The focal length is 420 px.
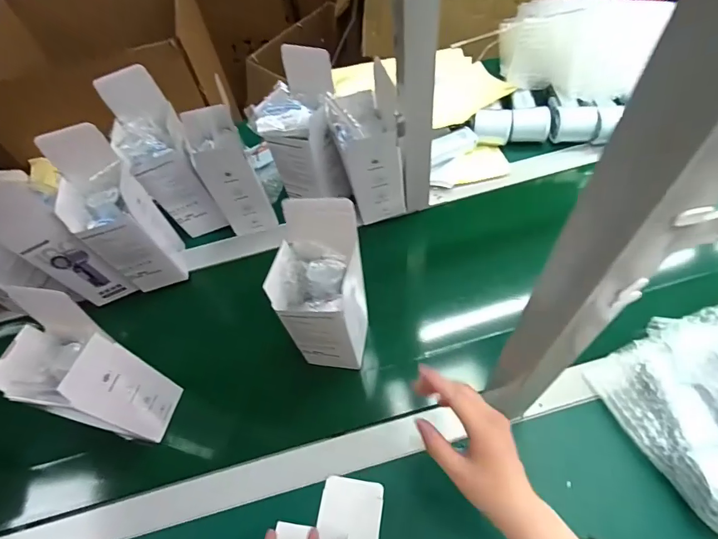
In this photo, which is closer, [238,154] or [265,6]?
[238,154]

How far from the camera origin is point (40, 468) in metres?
0.628

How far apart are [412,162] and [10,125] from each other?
75.9 cm

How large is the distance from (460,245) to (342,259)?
42.8 cm

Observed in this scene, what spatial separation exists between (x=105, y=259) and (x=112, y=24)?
56.6 centimetres

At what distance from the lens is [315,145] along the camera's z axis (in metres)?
0.561

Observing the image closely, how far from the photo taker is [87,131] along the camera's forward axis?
1.609ft

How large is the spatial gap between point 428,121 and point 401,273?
1.139ft

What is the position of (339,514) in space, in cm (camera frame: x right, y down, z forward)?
(-2.1, 27.3, 47.0)

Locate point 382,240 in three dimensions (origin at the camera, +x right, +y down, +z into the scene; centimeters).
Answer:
(4.2, -5.3, 77.0)

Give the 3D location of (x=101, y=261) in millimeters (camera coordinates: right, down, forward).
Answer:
(-351, -11, 575)

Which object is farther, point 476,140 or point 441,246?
point 441,246

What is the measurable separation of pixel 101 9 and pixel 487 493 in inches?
40.55

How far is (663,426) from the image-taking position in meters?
0.446

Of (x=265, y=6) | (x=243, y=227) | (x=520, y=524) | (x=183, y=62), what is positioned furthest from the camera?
(x=265, y=6)

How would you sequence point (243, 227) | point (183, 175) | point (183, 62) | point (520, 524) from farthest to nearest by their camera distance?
point (183, 62)
point (243, 227)
point (183, 175)
point (520, 524)

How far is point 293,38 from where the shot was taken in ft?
5.204

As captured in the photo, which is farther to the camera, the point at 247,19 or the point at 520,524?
the point at 247,19

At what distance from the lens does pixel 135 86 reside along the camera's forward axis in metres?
0.532

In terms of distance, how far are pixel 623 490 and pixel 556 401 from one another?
0.110 meters

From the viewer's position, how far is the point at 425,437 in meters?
0.363

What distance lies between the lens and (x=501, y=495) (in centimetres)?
32.5

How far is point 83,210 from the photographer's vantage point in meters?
0.525
